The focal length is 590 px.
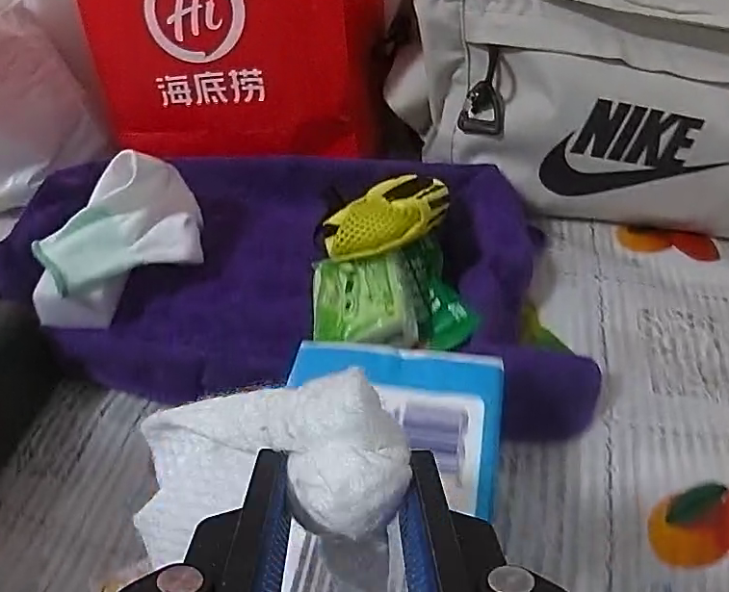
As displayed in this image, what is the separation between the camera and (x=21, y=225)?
1.290 ft

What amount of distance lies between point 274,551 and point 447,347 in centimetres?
21.3

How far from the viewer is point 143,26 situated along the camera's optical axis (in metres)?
0.41

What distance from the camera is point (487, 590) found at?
0.07 metres

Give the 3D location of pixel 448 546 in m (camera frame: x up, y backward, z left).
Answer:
(-0.036, -0.081, -0.012)

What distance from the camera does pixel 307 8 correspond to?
37.8 cm

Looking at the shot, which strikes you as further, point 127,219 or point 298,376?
point 127,219

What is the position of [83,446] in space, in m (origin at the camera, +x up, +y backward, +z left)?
(-0.081, -0.288, 0.152)

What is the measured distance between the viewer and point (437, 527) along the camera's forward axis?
0.283 feet

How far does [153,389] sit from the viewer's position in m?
0.30

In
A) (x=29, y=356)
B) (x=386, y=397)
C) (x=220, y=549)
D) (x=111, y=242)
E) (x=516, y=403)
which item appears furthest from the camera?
(x=111, y=242)

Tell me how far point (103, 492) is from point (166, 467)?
0.530 feet

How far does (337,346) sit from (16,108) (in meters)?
0.38

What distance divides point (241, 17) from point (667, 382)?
14.59 inches

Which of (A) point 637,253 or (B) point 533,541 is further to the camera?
(A) point 637,253

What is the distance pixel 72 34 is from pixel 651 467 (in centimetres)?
64.2

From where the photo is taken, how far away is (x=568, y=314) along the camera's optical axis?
348 millimetres

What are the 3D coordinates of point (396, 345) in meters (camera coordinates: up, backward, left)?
(-0.025, -0.296, -0.016)

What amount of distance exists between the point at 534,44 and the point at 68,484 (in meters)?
0.39

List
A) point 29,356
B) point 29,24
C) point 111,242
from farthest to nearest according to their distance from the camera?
1. point 29,24
2. point 111,242
3. point 29,356

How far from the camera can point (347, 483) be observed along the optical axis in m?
0.10

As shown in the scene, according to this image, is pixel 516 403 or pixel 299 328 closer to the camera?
pixel 516 403

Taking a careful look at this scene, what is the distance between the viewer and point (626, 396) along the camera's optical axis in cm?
29.4
